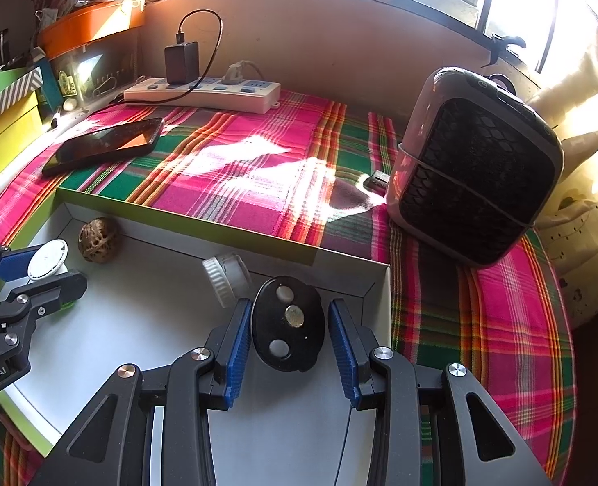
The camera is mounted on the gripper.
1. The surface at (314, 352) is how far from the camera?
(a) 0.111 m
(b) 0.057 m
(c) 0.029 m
a
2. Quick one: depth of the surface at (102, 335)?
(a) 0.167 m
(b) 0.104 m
b
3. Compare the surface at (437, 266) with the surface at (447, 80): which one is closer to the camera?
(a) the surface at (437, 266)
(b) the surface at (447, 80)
b
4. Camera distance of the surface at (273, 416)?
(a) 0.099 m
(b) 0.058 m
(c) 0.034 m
a
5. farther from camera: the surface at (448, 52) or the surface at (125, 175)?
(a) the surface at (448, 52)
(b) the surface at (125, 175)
a
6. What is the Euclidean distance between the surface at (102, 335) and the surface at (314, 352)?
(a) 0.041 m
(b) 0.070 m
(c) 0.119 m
c
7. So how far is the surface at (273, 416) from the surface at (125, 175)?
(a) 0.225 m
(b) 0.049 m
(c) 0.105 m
a
